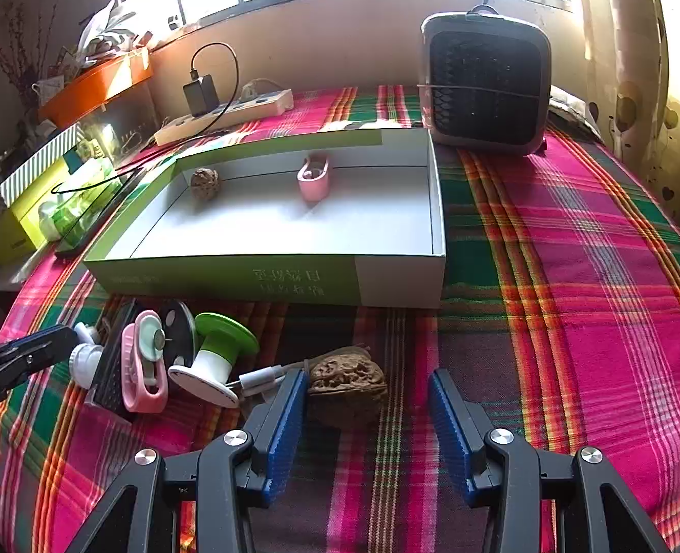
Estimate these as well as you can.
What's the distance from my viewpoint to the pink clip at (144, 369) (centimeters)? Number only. 12.4
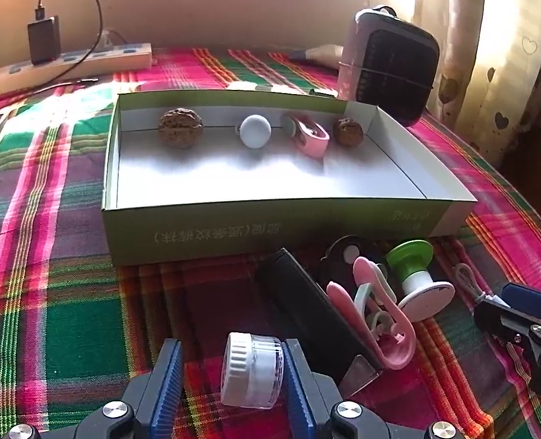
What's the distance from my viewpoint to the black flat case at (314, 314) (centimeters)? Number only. 11.7
